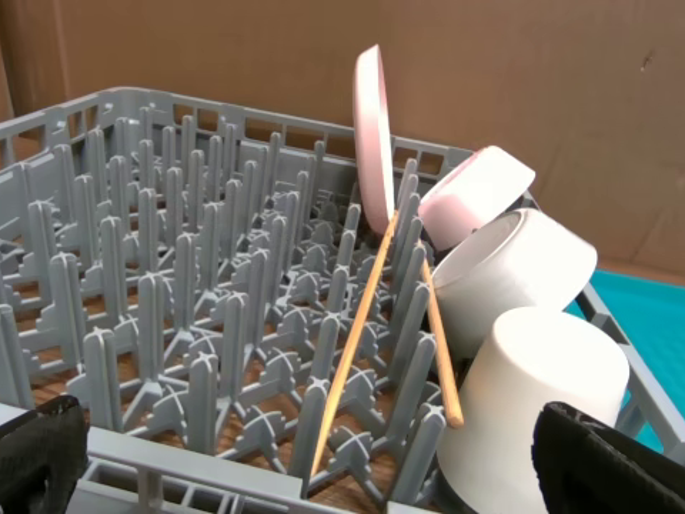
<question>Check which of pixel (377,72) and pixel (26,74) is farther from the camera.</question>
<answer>pixel (26,74)</answer>
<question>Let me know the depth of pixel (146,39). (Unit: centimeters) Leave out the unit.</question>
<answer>57.2</answer>
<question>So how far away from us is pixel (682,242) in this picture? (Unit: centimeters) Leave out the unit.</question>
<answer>60.0</answer>
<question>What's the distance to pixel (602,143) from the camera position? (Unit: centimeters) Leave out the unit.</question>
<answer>55.5</answer>
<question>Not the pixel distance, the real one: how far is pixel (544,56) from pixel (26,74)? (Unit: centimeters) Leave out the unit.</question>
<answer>66.8</answer>
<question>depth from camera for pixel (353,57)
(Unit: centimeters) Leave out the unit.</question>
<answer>54.6</answer>
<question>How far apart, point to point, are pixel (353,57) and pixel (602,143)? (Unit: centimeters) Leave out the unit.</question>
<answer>30.7</answer>
